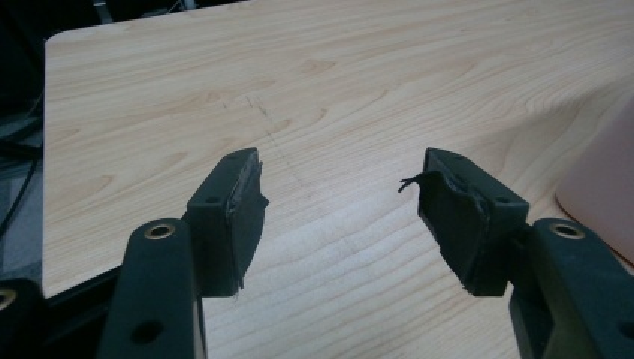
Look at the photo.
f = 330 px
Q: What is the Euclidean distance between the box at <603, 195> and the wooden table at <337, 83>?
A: From the box at <603, 195> to the wooden table at <337, 83> it is 212mm.
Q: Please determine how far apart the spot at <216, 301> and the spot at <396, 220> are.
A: Straight-line distance, the spot at <216, 301> to the spot at <396, 220>: 116mm.
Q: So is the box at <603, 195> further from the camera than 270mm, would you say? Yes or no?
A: no
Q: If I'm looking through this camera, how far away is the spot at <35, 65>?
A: The estimated depth of the spot at <35, 65> from the camera is 1163mm.
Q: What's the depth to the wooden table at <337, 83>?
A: The wooden table at <337, 83> lies at roughly 303mm from the camera.
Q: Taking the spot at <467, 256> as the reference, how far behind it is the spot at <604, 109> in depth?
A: The front-to-back separation from the spot at <467, 256> back to the spot at <604, 109> is 206mm.
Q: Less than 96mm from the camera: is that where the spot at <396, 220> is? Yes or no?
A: no
